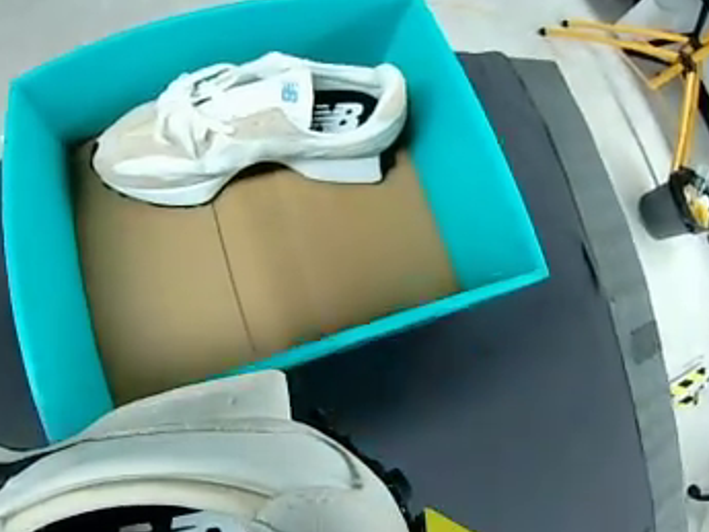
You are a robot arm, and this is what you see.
Q: Report the depth value at the shoebox at 42,239.
A: 0.28 m
B: 0.13 m
C: 0.60 m
A: A
Q: Checking: how far is the point at 603,280 from my camera right now?
A: 0.06 m
B: 0.49 m
C: 0.24 m
D: 0.12 m
A: B
Q: Let me know whether the point at 638,128 is farther from the camera than 3 m.
A: No
B: Yes
A: A
Q: What's the camera's distance to the point at 81,348?
A: 0.16 m
B: 0.30 m
C: 0.08 m
D: 0.58 m
A: B
Q: Is the point at 354,259 or is the point at 130,128 the farther one from the camera?
A: the point at 354,259
B: the point at 130,128
A: A
Q: Compute the norm of the vector from the point at 354,259 to the shoebox at 42,239.
A: 0.28 m
B: 0.60 m
A: A
Q: Which of the point at 350,420 and the point at 325,344 is the camera farther from?
A: the point at 325,344
B: the point at 350,420
A: B
